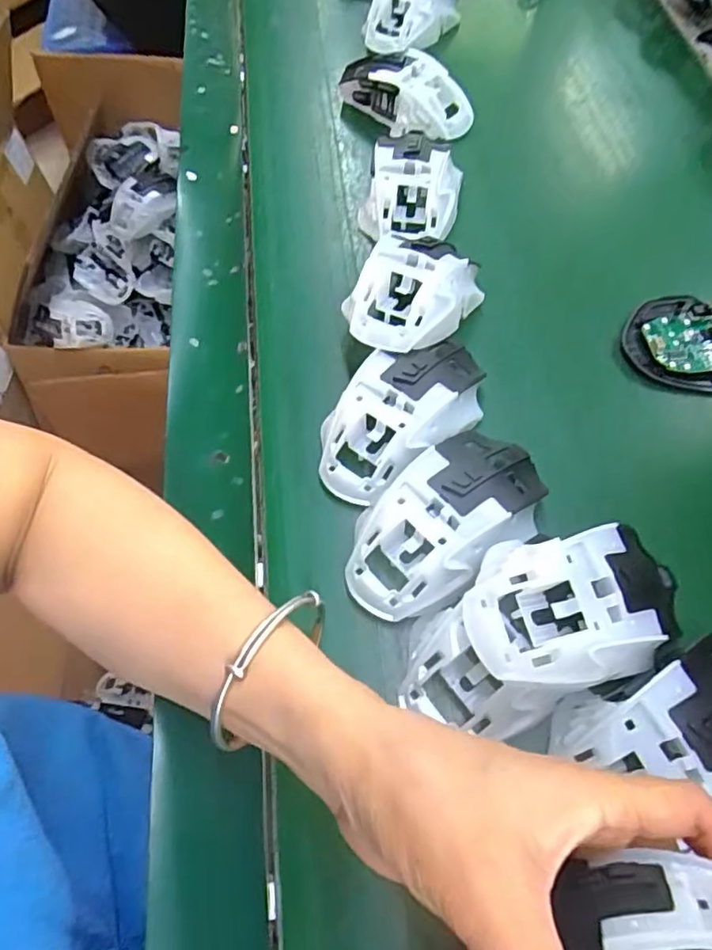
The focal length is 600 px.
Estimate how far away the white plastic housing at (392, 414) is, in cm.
34.1
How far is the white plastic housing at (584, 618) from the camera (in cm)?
25.8
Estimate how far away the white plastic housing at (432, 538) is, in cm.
30.9
